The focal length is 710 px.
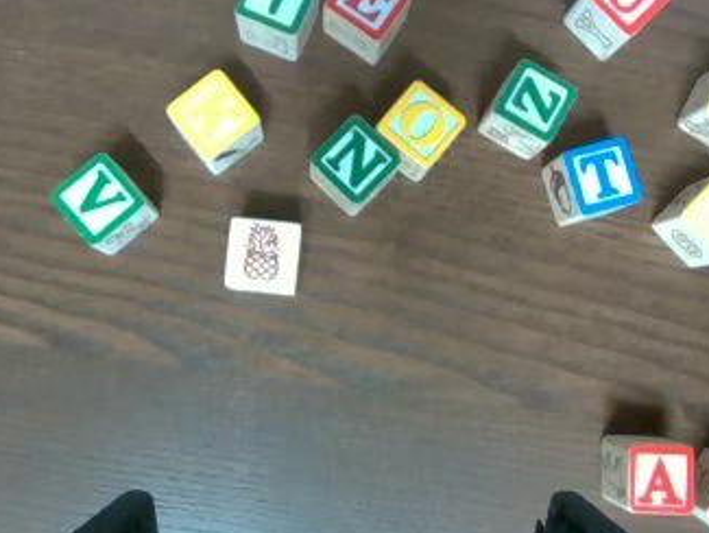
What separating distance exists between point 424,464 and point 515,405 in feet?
0.17

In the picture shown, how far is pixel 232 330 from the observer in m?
0.33

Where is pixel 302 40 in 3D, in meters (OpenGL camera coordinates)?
(-0.025, 0.105, -0.333)

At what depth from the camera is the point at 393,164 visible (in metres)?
0.31

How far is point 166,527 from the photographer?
317 mm

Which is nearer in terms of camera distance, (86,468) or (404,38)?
(86,468)

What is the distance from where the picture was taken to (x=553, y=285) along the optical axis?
13.45 inches

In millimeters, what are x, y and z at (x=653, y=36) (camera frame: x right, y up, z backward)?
(149, 115, -358)

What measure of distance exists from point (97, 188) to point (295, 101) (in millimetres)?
102

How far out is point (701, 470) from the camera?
32.9 centimetres

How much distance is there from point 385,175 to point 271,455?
13.7cm

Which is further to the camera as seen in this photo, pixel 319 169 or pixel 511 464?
pixel 511 464

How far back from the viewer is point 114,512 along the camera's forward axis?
0.09 m

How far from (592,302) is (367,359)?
0.366ft

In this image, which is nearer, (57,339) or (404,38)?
(57,339)

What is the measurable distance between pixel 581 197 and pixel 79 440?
0.25m

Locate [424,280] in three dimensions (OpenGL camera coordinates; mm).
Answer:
(33, -7, -337)

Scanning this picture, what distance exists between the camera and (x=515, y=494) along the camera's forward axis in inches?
13.01

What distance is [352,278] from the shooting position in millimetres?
335

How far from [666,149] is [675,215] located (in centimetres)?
4.2

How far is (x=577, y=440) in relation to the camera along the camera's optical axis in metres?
0.34
